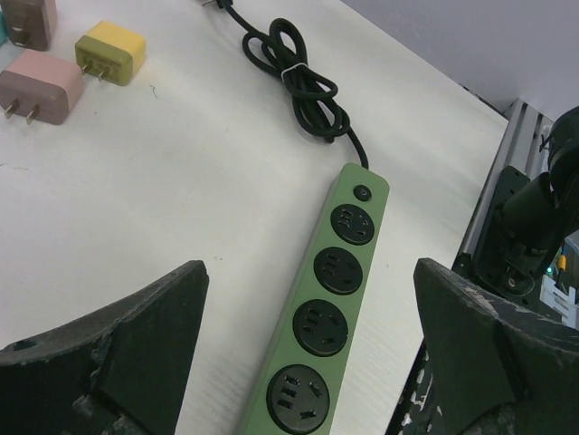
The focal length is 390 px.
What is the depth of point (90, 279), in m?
0.238
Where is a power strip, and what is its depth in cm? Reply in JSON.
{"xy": [294, 393], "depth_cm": 21.7}
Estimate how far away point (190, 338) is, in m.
0.129
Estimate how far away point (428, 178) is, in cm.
41.9
